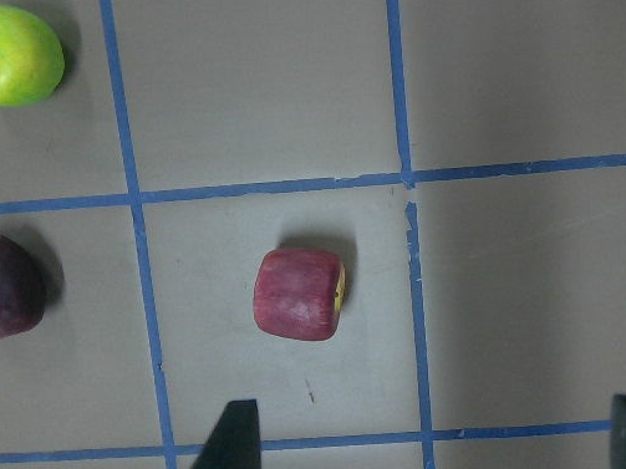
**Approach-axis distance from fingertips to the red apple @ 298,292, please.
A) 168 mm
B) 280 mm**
B

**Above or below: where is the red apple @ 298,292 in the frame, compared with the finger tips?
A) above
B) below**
A

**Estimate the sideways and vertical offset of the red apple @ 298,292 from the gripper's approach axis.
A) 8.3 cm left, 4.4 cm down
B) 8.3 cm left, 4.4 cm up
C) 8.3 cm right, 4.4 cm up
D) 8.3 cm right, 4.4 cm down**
A

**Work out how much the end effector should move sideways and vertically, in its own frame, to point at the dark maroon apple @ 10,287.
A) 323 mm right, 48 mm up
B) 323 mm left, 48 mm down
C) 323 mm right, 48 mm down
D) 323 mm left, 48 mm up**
B

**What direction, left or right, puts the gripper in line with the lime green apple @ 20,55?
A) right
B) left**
B

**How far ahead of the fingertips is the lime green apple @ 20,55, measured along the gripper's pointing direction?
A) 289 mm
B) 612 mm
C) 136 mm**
A

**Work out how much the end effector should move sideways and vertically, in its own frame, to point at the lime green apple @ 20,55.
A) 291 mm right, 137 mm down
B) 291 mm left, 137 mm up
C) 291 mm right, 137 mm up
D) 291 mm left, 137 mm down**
B

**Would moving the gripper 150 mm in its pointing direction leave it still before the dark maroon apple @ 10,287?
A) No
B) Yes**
B

